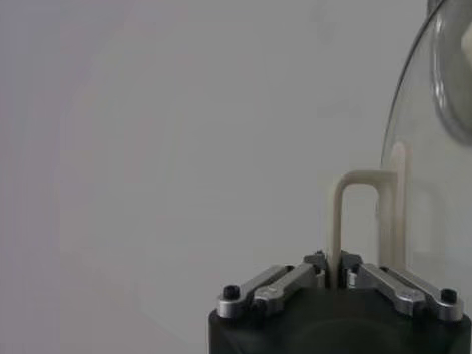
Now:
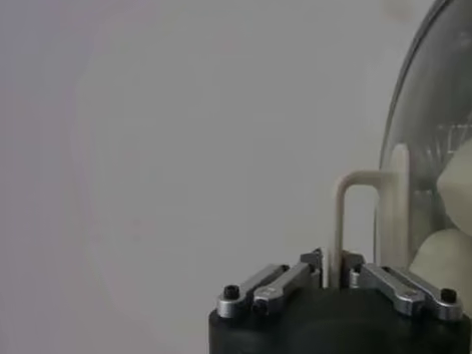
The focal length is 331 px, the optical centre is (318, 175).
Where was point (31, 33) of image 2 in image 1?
out of view
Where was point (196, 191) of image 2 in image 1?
[253, 57]
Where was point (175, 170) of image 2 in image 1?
[233, 40]
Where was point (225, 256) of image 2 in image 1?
[281, 115]
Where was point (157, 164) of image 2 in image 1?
[217, 35]
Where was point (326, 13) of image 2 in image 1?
out of view
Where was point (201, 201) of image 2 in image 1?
[257, 66]
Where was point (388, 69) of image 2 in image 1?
out of view
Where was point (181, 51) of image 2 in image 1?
out of view
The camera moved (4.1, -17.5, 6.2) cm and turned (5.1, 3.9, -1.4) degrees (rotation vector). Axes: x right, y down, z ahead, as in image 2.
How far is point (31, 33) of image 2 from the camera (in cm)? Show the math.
Match in image 1: out of view, so can't triangulate
Estimated depth ≈ 49.8 cm
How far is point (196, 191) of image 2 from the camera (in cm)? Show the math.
Match in image 1: (253, 57)
Lens distortion: small
Corrected for the turn = (253, 57) rotated by (-5.1, -3.9, 1.4) degrees = (234, 86)
Disparity in y = 86 - 191 = -105 px
Pixels from centre = 86 - 175 = -89 px
Depth = (focal length · move down - pixels from centre · move ahead) / disparity = (331 · (-17.5) - (-89) · 6.2) / (-105) = (-5792.5 - (-551.8)) / (-105) = -5240.7 / (-105) = 49.9 cm
